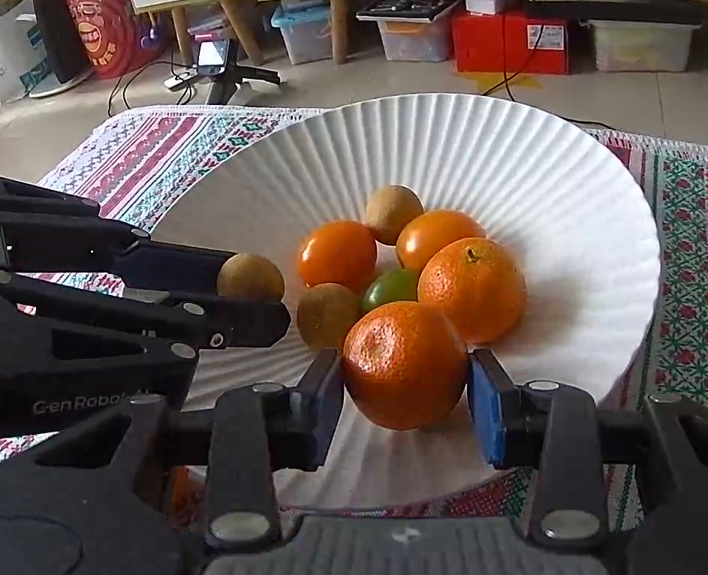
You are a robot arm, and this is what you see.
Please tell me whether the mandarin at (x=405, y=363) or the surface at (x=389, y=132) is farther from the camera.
surface at (x=389, y=132)
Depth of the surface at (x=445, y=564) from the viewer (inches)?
2.1
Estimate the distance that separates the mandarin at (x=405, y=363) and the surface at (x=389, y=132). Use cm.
17.2
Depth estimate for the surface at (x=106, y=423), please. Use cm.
8.2
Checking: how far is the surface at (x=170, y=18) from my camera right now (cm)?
128.5
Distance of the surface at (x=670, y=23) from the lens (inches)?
32.5
